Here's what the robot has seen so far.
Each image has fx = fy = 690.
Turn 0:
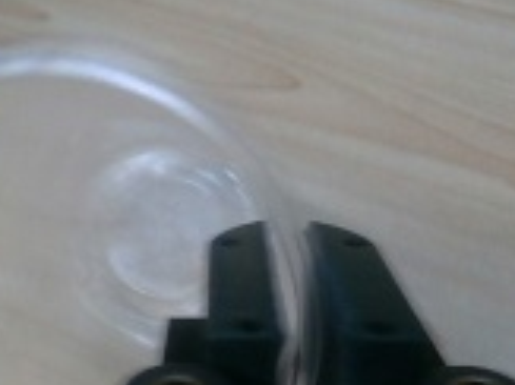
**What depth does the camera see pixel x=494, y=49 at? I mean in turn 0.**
roughly 21.9 centimeters

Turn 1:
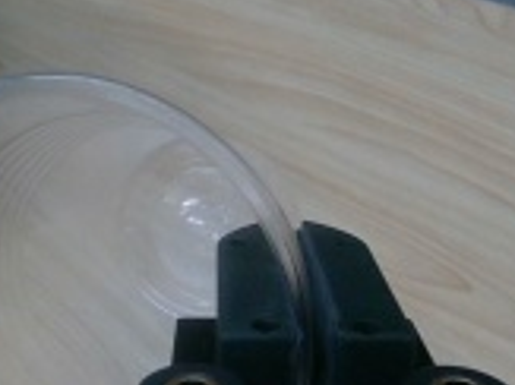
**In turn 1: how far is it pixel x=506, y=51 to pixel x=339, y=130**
roughly 10.4 centimeters

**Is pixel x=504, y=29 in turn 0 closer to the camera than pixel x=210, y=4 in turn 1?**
yes

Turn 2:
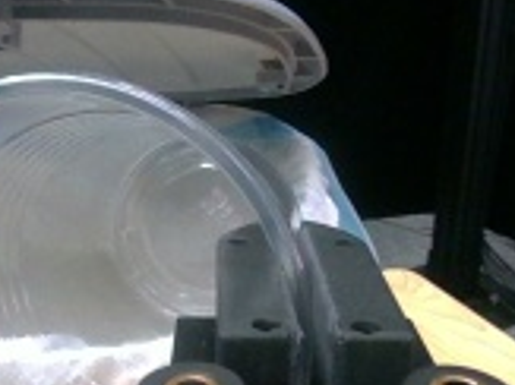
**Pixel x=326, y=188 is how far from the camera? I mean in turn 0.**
roughly 19.9 centimeters

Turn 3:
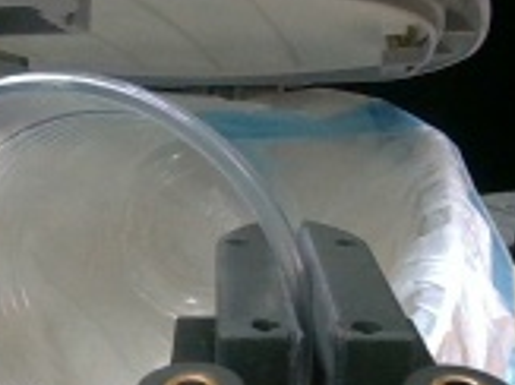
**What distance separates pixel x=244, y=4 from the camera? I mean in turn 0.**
roughly 24.2 centimeters

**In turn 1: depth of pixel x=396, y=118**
roughly 33.4 centimeters

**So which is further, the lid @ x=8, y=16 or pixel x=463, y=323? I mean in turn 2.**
pixel x=463, y=323

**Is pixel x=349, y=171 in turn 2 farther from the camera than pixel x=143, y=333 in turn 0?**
yes

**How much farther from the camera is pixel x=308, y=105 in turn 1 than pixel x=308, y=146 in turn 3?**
7.1 centimeters

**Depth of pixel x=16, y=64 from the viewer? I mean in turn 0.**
roughly 24.1 centimeters

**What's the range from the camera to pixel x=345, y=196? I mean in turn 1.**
roughly 29.9 centimeters

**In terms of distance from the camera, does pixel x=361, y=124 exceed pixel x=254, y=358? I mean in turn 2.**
yes

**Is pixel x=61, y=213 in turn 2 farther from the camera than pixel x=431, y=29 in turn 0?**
no

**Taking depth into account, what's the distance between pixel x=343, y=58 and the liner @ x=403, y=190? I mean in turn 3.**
roughly 5.2 centimeters

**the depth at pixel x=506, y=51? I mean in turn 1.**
roughly 36.5 centimeters

